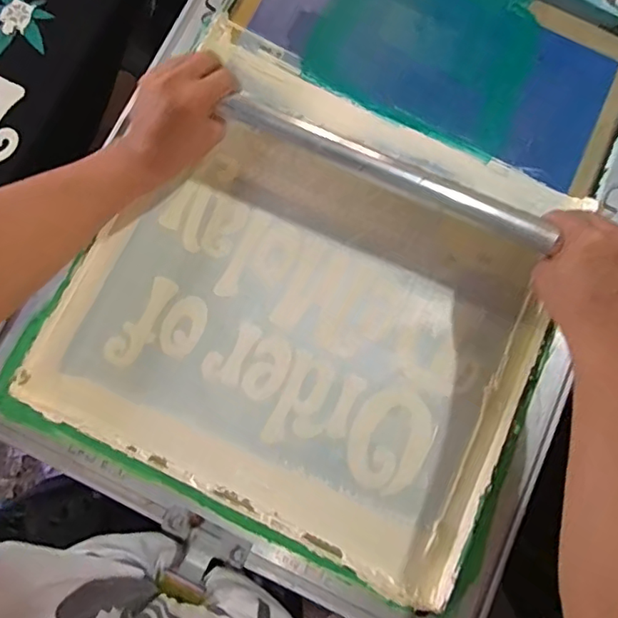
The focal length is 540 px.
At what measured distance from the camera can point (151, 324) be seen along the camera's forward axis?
546 mm

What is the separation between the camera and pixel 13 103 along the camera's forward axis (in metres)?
0.551

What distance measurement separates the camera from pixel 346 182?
0.578m

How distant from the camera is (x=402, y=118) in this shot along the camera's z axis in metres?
0.592

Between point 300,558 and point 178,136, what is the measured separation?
0.398 metres

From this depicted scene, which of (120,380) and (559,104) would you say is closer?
(120,380)

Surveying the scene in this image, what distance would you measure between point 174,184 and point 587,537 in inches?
18.42

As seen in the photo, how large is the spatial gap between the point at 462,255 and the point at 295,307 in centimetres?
18.7

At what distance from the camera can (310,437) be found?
55.7 cm

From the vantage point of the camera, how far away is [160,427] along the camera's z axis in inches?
21.38

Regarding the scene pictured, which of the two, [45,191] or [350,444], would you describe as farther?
[350,444]

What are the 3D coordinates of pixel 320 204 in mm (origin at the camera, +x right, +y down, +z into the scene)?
(12, -116, 574)

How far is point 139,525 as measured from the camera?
1.677 ft

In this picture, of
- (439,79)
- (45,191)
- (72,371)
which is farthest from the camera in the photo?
(439,79)

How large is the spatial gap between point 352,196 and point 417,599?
40.0cm

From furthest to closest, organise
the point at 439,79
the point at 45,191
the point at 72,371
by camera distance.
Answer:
the point at 439,79
the point at 72,371
the point at 45,191

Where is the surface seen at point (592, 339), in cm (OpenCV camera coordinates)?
(22.3, 2.1, 44.6)

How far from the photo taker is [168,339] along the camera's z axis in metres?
0.547

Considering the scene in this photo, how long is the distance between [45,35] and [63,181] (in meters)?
0.292

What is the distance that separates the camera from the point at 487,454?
574 millimetres

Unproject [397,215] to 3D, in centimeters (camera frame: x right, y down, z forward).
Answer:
(9.4, -10.4, 58.1)

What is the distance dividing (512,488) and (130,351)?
396 mm

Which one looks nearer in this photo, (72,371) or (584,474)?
(584,474)
